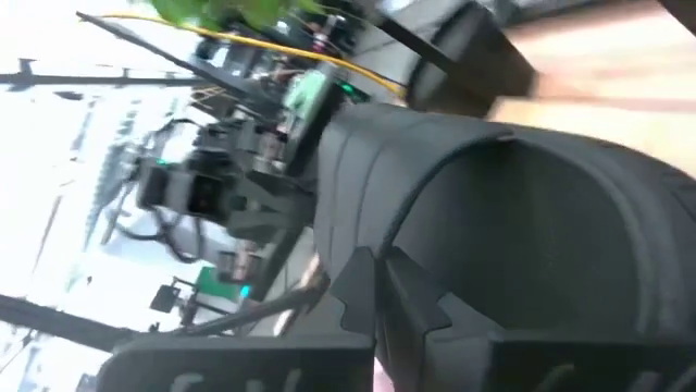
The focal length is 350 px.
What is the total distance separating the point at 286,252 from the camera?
1.014 metres

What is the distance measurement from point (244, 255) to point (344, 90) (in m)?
0.574

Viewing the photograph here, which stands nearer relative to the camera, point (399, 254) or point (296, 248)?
point (399, 254)

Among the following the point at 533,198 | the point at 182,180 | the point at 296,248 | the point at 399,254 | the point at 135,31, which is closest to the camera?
the point at 399,254

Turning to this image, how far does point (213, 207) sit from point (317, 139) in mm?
500

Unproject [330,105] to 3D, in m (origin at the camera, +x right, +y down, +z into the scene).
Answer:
(-0.037, -0.229, 0.862)

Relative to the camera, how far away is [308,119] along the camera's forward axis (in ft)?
2.816

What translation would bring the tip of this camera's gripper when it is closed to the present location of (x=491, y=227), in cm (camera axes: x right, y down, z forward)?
(5.3, -0.6, 4.3)

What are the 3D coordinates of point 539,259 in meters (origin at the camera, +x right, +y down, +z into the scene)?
(0.080, 0.025, 0.144)

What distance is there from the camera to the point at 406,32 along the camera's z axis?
0.331m

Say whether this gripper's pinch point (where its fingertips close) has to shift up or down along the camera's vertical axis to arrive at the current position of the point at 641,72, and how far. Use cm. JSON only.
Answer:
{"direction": "up", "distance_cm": 11.0}

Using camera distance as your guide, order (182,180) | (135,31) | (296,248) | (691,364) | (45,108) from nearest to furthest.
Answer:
(691,364), (182,180), (135,31), (296,248), (45,108)

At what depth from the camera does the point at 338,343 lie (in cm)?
3.5

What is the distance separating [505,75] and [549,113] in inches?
3.80

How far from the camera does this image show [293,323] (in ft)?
2.170

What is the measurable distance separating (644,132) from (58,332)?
792mm

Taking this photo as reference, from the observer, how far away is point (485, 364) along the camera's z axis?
4.2cm

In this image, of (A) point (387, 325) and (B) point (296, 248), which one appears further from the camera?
(B) point (296, 248)

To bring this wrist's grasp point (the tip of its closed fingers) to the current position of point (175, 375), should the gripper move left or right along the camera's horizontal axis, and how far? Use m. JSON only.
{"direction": "left", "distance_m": 0.028}

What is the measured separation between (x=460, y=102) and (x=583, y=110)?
0.130 meters

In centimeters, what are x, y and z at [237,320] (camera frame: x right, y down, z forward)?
(-19.2, 21.8, 62.8)

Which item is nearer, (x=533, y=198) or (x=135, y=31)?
(x=533, y=198)

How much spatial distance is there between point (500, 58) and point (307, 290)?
478mm

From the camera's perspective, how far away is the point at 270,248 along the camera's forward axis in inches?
39.57

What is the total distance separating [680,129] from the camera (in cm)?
16.8

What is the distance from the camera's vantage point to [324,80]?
33.63 inches

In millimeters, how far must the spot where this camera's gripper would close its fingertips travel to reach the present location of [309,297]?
554
